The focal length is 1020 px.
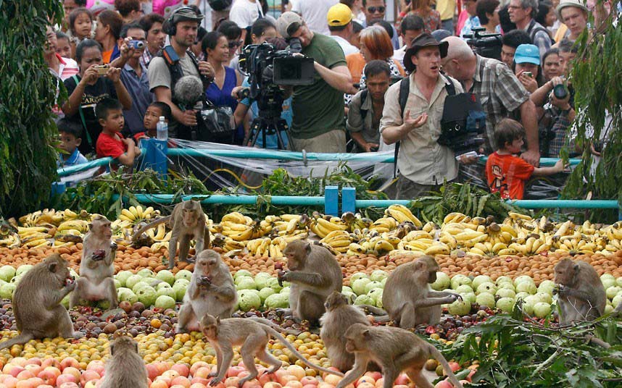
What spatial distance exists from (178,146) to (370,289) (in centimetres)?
499

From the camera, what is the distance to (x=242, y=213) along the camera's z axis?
11.7 metres

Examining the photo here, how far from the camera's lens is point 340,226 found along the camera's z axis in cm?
1108

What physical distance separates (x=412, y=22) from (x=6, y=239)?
6359 mm

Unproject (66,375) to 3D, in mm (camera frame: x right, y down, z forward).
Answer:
(-1533, 1138, 6410)

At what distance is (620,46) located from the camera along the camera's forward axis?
434 inches

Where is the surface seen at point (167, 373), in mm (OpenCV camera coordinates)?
(-904, 1138, 6461)

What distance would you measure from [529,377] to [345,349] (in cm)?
140

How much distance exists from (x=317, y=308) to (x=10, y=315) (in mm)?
2571

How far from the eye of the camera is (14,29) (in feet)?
37.3

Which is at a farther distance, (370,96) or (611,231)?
(370,96)

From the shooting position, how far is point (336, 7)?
14555 millimetres

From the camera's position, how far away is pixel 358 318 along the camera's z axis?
672 cm

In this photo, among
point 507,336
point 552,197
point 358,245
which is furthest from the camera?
point 552,197

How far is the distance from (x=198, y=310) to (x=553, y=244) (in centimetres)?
450

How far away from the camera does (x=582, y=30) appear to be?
12781 millimetres

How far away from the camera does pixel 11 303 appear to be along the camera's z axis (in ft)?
26.4

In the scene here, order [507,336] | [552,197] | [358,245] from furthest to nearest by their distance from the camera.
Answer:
[552,197] → [358,245] → [507,336]

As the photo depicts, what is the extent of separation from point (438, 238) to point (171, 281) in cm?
309

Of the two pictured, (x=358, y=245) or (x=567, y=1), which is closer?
(x=358, y=245)

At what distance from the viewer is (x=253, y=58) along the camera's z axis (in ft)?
42.4

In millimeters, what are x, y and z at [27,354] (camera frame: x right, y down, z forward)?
(-1969, 1117, 7117)
